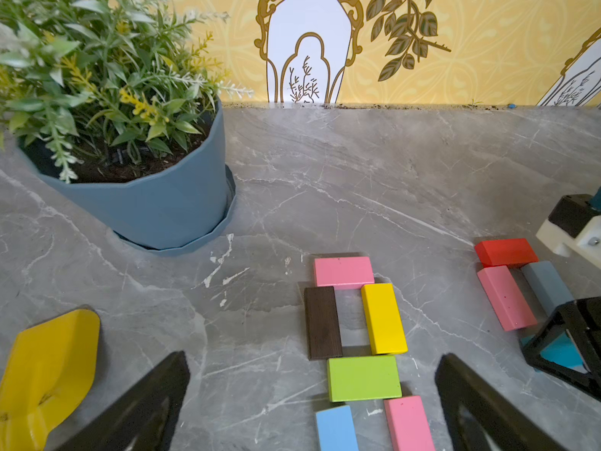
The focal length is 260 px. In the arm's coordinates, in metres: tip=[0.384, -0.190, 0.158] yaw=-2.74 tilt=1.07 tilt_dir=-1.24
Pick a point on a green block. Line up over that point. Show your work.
Green block: at (362, 377)
Where the gripper would land: (288, 389)
Offset right in the picture ≈ 0.063 m
Offset up in the picture ≈ 0.007 m
Picture right, in the arm's axes = (cos(yaw), sin(yaw)) = (cos(-2.74), sin(-2.74)) = (-0.920, -0.391)
Picture up, in the arm's axes = (-sin(yaw), cos(yaw)) = (0.391, -0.920)
Move = offset right · picture right + offset up · picture up = 0.063 · (-0.920, -0.391) + 0.007 · (0.391, -0.920) = (-0.055, -0.031) m
Goal = tip + move = (0.384, -0.190) + (-0.055, -0.031) = (0.329, -0.221) m
Length of the move = √((-0.055)² + (-0.031)²) = 0.063 m
Already lined up (within 0.02 m)? 0.063 ≥ 0.02, so no
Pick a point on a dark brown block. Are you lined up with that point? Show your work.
Dark brown block: at (321, 316)
Where the gripper would land: (288, 389)
Offset right in the picture ≈ 0.029 m
Offset up in the picture ≈ 0.054 m
Picture right, in the arm's axes = (cos(yaw), sin(yaw)) = (cos(-2.74), sin(-2.74)) = (-0.920, -0.391)
Picture up, in the arm's axes = (-sin(yaw), cos(yaw)) = (0.391, -0.920)
Move = offset right · picture right + offset up · picture up = 0.029 · (-0.920, -0.391) + 0.054 · (0.391, -0.920) = (-0.006, -0.061) m
Goal = tip + move = (0.384, -0.190) + (-0.006, -0.061) = (0.378, -0.251) m
Length of the move = √((-0.006)² + (-0.061)²) = 0.061 m
Lined up (within 0.02 m)? 0.061 ≥ 0.02, so no
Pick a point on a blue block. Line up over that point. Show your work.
Blue block: at (337, 433)
Where the gripper would land: (288, 389)
Offset right in the picture ≈ 0.038 m
Offset up in the picture ≈ -0.028 m
Picture right, in the arm's axes = (cos(yaw), sin(yaw)) = (cos(-2.74), sin(-2.74)) = (-0.920, -0.391)
Picture up, in the arm's axes = (-sin(yaw), cos(yaw)) = (0.391, -0.920)
Move = offset right · picture right + offset up · picture up = 0.038 · (-0.920, -0.391) + (-0.028) · (0.391, -0.920) = (-0.046, 0.011) m
Goal = tip + move = (0.384, -0.190) + (-0.046, 0.011) = (0.338, -0.179) m
Length of the move = √((-0.046)² + 0.011²) = 0.047 m
Already lined up (within 0.02 m)? 0.047 ≥ 0.02, so no
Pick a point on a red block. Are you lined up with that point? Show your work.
Red block: at (512, 253)
Where the gripper would land: (288, 389)
Offset right in the picture ≈ 0.254 m
Offset up in the picture ≈ 0.124 m
Picture right, in the arm's axes = (cos(yaw), sin(yaw)) = (cos(-2.74), sin(-2.74)) = (-0.920, -0.391)
Picture up, in the arm's axes = (-sin(yaw), cos(yaw)) = (0.391, -0.920)
Move = offset right · picture right + offset up · picture up = 0.254 · (-0.920, -0.391) + 0.124 · (0.391, -0.920) = (-0.185, -0.213) m
Goal = tip + move = (0.384, -0.190) + (-0.185, -0.213) = (0.199, -0.403) m
Length of the move = √((-0.185)² + (-0.213)²) = 0.282 m
Lined up (within 0.02 m)? 0.282 ≥ 0.02, so no
